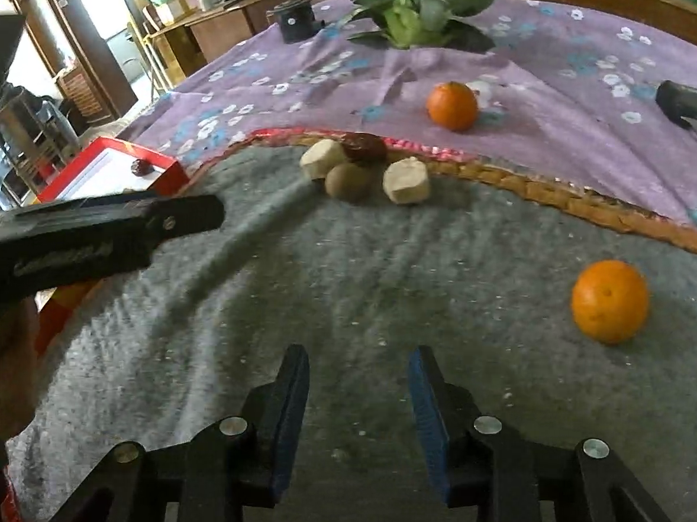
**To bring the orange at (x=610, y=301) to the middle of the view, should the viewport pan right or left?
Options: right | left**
right

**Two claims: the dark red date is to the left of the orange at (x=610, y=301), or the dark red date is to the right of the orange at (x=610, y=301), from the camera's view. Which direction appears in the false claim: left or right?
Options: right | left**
right

